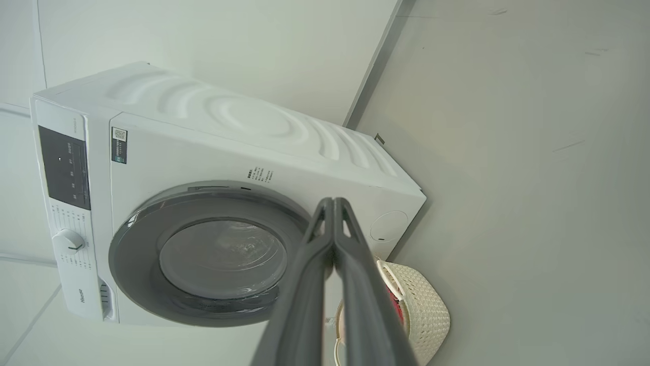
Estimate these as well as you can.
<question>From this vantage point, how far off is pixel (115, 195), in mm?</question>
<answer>303 millimetres</answer>
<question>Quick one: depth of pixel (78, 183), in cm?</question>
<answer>29.1 centimetres</answer>
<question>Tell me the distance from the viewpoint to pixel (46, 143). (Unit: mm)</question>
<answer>264 millimetres</answer>
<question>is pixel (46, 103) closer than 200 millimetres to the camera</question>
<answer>no</answer>
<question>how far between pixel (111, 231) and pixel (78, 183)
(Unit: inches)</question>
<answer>3.1 inches</answer>
